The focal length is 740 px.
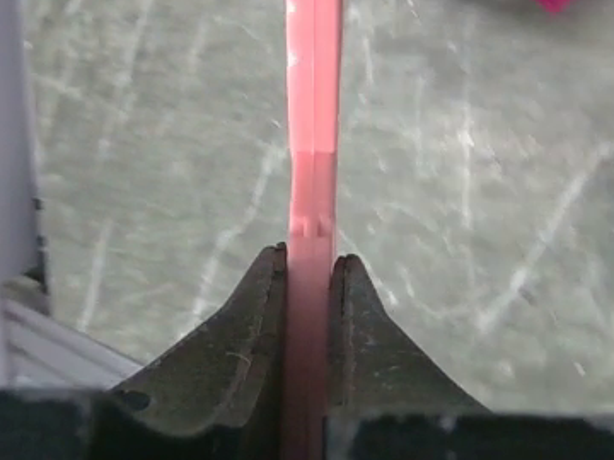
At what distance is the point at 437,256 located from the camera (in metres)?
0.35

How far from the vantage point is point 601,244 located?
299 mm

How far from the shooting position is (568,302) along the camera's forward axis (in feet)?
1.04

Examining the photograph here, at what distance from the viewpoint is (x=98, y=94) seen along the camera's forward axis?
433 mm

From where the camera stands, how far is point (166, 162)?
42.2 centimetres

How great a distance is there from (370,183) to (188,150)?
0.11 meters

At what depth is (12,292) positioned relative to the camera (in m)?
0.56

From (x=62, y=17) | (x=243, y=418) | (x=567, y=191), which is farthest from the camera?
(x=62, y=17)

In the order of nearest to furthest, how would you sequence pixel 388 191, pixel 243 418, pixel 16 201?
pixel 243 418
pixel 388 191
pixel 16 201

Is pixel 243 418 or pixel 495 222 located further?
pixel 495 222

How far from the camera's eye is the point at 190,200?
42.2 cm

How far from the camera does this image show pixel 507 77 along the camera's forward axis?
11.61 inches

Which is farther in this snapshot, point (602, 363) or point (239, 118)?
point (239, 118)

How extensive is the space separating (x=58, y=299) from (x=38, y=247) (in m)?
0.06

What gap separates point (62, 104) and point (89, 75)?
0.115ft

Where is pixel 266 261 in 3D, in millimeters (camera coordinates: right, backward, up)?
(-7, -134, -5)

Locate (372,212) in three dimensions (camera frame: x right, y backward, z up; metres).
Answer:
(0.032, -0.357, 0.009)

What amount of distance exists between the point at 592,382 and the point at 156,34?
277mm

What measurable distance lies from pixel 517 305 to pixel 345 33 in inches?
5.75

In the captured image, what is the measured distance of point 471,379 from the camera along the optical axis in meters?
0.36

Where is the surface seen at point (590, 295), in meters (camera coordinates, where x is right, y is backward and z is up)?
(0.122, -0.310, -0.028)

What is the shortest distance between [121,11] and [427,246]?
0.685 ft

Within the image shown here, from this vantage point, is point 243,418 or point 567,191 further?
point 567,191
